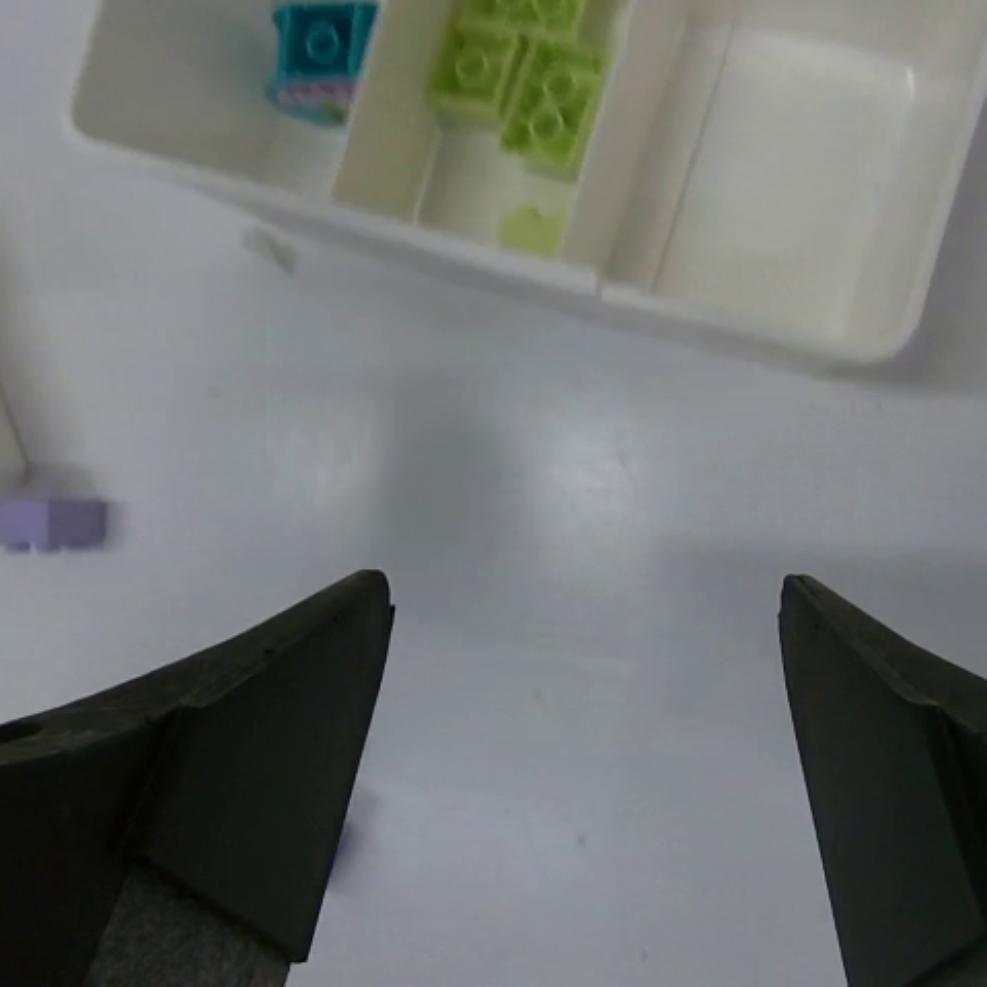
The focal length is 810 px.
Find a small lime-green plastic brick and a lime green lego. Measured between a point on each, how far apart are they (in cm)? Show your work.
Small lime-green plastic brick: at (560, 81), depth ≈ 31.2 cm
Lime green lego: at (527, 231), depth ≈ 29.9 cm
Offset in the image plane ≈ 6.4 cm
Depth offset = 31.2 − 29.9 = 1.3 cm
Total distance = √(offset in the image plane² + depth offset²) = √(6.4² + 1.3²) = 6.5 cm
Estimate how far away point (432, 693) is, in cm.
34.3
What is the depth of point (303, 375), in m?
0.355
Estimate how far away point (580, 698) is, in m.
0.331
